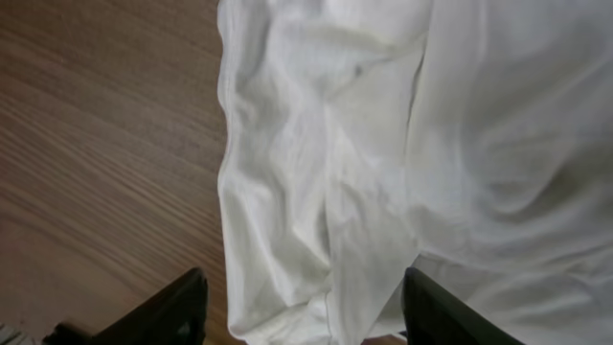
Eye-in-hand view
Quick check: fingertips to the white fabric at [418, 109], along the approach axis, how far? No need to be exact.
8 centimetres
To aim at the white fabric at [418, 109], where should the TCP go, across and up or down? No need to be exact.
5 centimetres right, then 3 centimetres up
